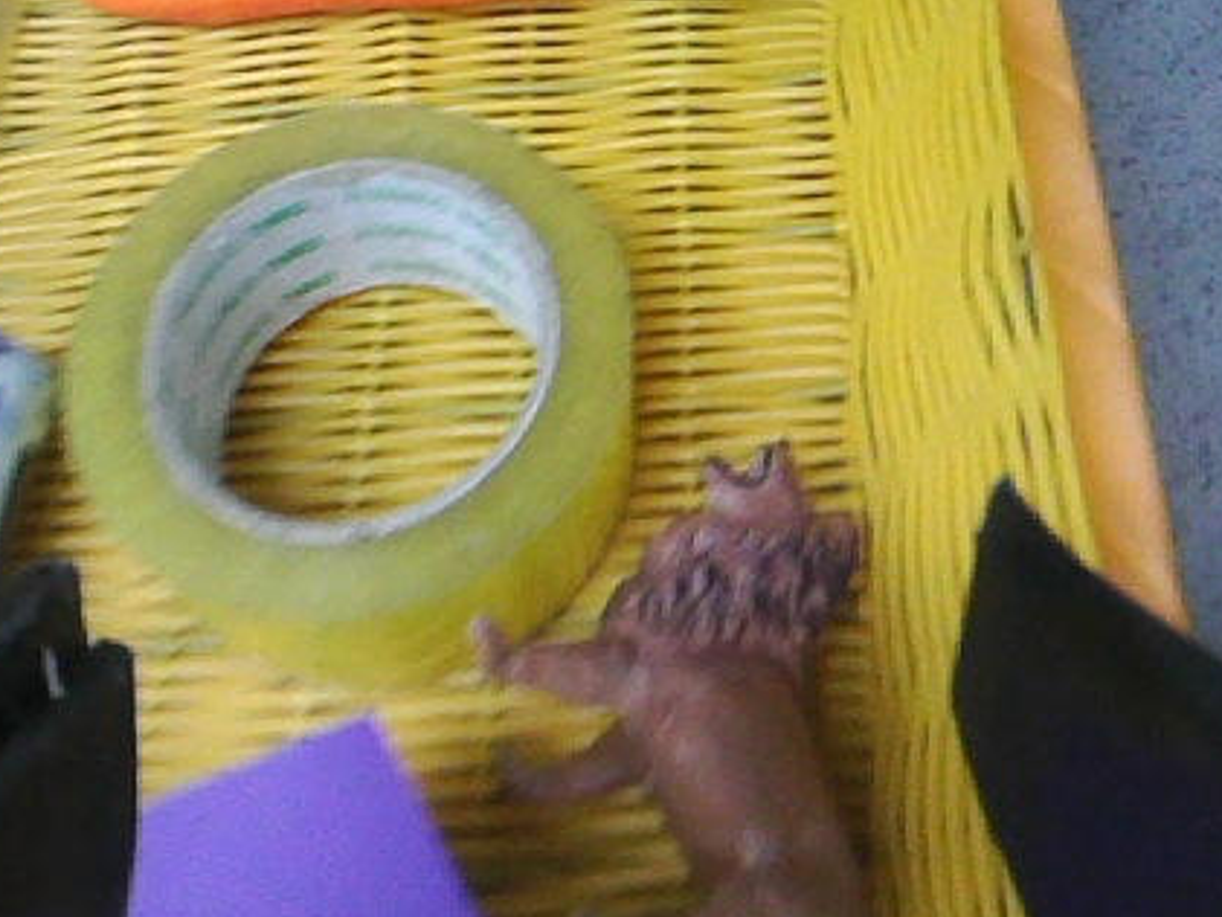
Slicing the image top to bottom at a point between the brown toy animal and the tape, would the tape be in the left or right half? Left.
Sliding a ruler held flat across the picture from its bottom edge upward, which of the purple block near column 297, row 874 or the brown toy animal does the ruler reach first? The purple block.
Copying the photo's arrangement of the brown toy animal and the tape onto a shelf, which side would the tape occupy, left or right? Left.
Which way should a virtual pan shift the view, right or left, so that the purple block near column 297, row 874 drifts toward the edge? Right.
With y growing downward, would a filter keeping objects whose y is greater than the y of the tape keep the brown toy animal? Yes.
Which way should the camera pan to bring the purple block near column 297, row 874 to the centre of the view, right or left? Left.
